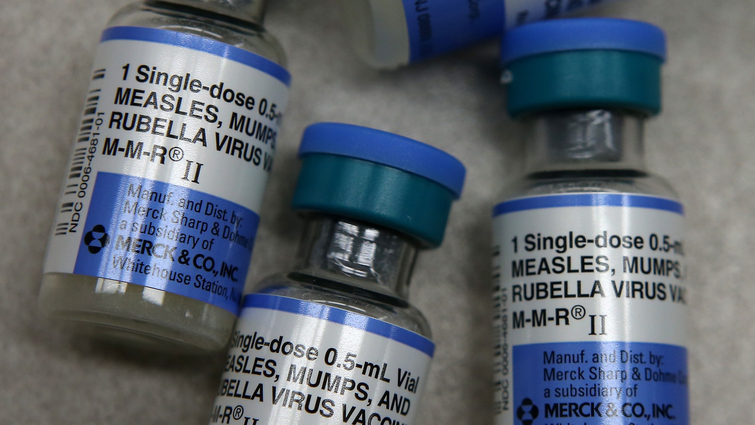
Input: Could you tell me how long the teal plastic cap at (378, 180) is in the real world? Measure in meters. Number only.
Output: 0.014
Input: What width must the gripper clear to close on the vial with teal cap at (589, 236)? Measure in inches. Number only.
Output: 0.6
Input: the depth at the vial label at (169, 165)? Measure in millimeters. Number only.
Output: 82
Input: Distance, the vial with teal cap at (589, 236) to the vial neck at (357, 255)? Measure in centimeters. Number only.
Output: 2.0
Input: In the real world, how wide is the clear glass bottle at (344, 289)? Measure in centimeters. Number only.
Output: 1.4
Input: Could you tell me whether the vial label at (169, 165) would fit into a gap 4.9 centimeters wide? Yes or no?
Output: Yes
